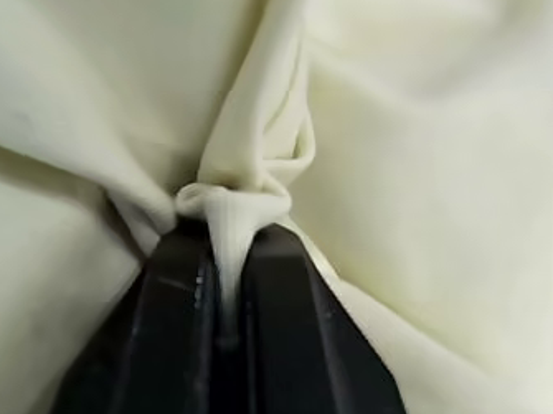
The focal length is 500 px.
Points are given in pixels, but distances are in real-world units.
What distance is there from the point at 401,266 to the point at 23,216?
0.068 m

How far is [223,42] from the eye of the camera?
0.086 metres

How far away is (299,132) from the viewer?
0.094m

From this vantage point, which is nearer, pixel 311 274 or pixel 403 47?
pixel 311 274

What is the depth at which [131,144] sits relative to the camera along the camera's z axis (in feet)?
0.270

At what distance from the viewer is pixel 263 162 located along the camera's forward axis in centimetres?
8.7

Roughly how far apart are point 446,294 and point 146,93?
0.227 feet

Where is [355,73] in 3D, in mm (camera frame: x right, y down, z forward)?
(15, -26, 100)

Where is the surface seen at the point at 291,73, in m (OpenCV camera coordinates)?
(0.003, -0.025, 0.092)

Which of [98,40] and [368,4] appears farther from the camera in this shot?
[368,4]

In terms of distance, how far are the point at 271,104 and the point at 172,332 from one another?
45 mm

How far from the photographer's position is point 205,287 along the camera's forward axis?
67 mm

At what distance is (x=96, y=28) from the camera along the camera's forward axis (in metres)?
0.079

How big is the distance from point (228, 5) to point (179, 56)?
0.48 inches

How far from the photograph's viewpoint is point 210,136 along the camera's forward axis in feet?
0.283

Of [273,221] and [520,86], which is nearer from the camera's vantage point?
[273,221]

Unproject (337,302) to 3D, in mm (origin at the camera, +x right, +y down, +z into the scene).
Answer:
(8, 13, 68)

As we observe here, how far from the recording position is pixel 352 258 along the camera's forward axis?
0.096 m

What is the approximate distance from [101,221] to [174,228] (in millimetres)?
13

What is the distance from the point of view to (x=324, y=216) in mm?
95

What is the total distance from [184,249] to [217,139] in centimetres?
2.2
